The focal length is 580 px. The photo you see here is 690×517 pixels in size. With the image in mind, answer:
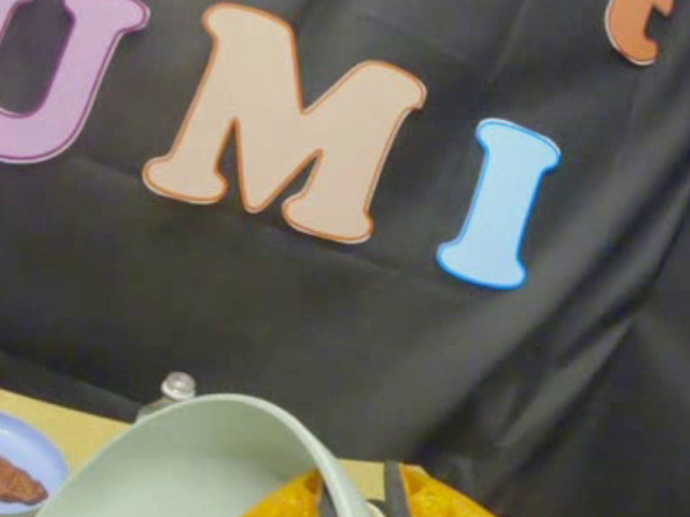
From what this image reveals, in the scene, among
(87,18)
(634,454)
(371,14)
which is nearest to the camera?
(87,18)

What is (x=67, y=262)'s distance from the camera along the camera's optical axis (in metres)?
0.788

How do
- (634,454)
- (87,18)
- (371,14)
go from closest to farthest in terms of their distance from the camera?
(87,18), (371,14), (634,454)

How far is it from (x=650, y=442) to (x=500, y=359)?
40.6 cm

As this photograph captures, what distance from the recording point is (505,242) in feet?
3.283

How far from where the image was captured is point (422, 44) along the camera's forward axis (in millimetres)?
920

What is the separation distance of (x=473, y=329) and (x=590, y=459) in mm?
453

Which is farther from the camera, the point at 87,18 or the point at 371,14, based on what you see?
the point at 371,14

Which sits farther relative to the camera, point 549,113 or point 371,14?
point 549,113

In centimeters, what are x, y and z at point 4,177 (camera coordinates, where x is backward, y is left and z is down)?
(-73.6, 50.1, -13.2)

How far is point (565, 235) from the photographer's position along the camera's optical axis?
1.049 meters

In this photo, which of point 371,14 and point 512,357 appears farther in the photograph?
point 512,357

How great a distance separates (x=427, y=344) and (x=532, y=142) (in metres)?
0.464

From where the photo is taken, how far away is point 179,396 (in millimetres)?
520

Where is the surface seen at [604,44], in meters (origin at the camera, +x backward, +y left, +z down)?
(-1.065, -0.550, -0.520)

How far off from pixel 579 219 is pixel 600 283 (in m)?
0.160

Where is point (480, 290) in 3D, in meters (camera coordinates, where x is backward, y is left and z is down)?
(-1.001, -0.239, 0.065)

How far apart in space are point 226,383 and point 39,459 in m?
0.373

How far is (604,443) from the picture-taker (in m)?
1.062

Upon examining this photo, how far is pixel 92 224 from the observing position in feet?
2.591

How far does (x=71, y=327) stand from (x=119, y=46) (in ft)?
1.595

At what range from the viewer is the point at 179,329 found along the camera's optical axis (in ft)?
2.799

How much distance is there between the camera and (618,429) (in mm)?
1057
